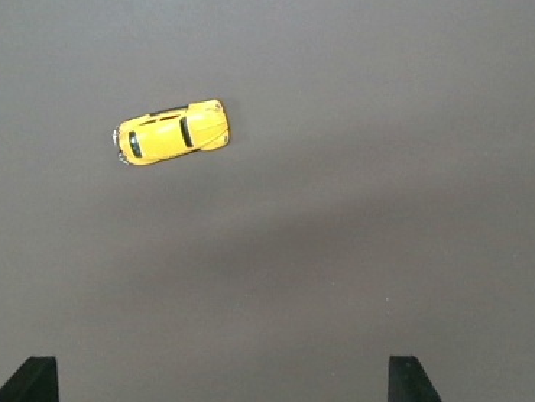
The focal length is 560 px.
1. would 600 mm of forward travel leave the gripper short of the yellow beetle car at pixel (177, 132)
No.
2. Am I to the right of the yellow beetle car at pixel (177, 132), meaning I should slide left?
Yes.
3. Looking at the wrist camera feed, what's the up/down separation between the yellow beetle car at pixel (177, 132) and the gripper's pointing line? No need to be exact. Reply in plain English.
Should be 50 mm up.
